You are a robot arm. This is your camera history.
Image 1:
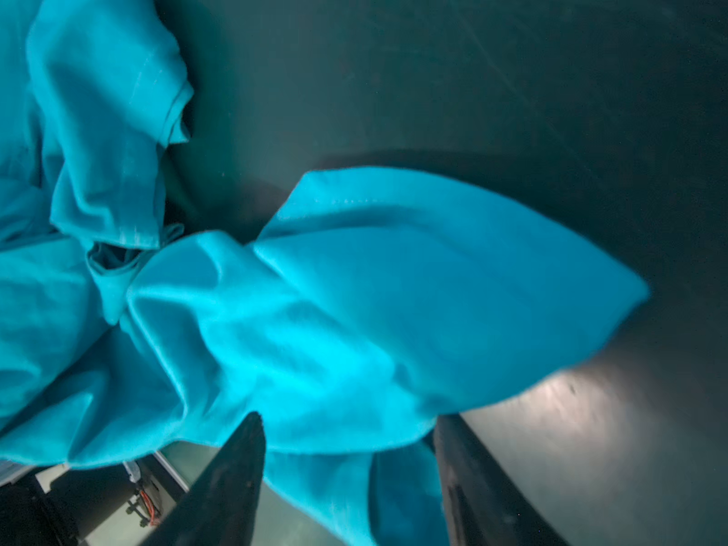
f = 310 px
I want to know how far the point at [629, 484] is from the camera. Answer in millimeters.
Approx. 109 mm
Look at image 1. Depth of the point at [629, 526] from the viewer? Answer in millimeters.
Approx. 113 mm
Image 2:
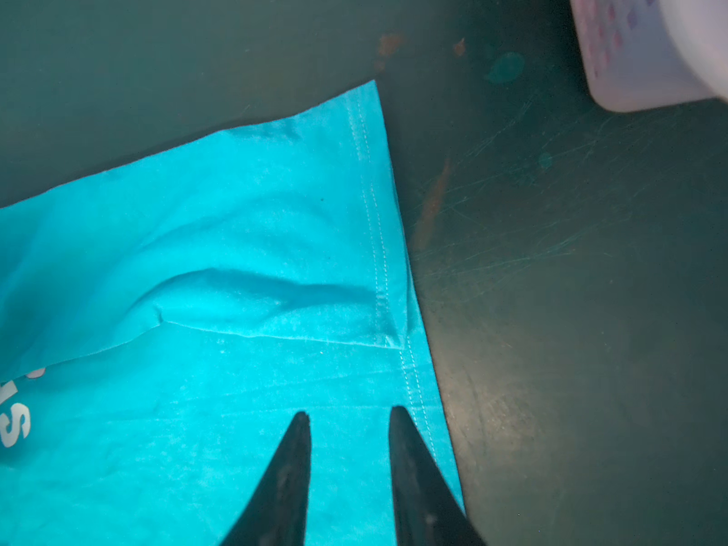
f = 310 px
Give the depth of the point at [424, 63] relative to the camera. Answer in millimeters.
Approx. 178 mm
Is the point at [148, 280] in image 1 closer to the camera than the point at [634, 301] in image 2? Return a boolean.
True
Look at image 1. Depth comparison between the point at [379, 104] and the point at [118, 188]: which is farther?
The point at [118, 188]
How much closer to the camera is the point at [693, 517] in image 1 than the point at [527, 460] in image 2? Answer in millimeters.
85 mm
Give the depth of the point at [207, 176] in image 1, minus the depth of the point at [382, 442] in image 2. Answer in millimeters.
-37 mm
